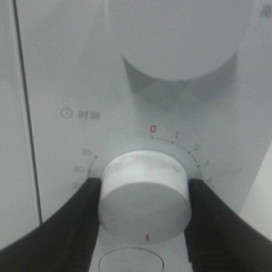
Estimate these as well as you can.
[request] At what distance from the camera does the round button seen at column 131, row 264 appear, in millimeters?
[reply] 156 mm
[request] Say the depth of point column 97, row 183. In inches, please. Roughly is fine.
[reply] 5 in
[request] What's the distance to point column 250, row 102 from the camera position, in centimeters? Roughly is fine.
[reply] 10 cm
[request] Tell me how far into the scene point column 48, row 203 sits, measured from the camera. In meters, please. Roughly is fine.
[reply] 0.13 m
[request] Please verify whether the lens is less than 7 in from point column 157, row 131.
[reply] yes
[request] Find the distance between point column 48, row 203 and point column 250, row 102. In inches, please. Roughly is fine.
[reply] 4 in
